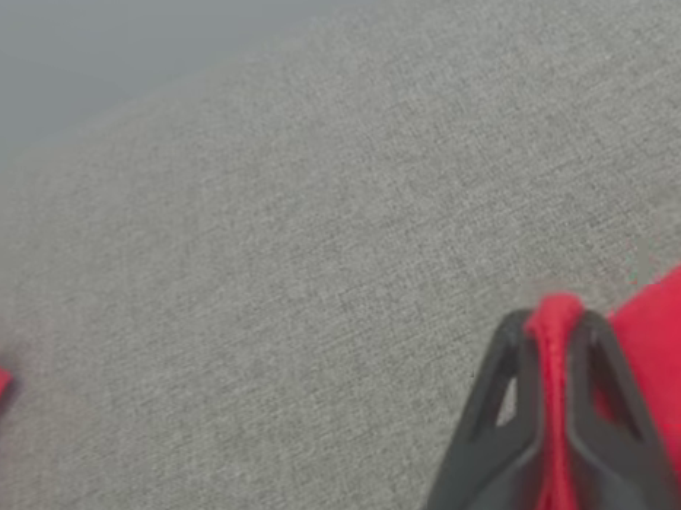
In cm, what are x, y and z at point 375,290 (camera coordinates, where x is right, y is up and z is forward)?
(1.0, -1.0, 20.7)

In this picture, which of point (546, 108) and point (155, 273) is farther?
point (155, 273)

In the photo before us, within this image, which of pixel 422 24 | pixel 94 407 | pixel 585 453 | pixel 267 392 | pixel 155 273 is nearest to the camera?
pixel 585 453

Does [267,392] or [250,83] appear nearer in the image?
[267,392]

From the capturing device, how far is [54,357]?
9.98 inches

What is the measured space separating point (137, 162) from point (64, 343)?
8.9 centimetres

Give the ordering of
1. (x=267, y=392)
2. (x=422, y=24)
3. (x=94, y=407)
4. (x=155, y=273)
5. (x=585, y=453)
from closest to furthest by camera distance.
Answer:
(x=585, y=453) → (x=267, y=392) → (x=94, y=407) → (x=155, y=273) → (x=422, y=24)

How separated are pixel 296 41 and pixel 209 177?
91 mm

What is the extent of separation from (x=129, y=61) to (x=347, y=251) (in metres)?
0.488

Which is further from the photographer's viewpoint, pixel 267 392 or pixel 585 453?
pixel 267 392

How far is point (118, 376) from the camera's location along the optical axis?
0.766ft

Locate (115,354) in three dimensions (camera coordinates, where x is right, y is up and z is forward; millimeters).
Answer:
(-63, -29, 240)

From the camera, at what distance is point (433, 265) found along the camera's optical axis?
20.3 cm

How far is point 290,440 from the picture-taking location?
0.190 metres

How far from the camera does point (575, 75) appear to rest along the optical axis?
8.96 inches

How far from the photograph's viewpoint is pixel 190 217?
10.64 inches

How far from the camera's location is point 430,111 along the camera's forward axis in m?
0.249

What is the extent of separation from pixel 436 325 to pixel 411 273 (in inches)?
0.81

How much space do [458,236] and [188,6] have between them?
1.588 ft

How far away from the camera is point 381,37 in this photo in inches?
11.99

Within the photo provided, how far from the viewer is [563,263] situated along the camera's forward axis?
0.600ft

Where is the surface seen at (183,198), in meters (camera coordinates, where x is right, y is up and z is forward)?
(-0.053, 0.020, 0.281)

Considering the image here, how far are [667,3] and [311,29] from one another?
0.549ft
